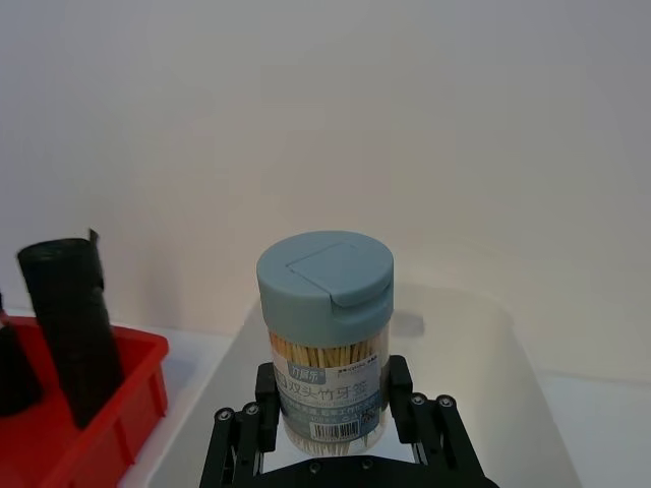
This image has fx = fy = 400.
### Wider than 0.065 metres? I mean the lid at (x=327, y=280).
no

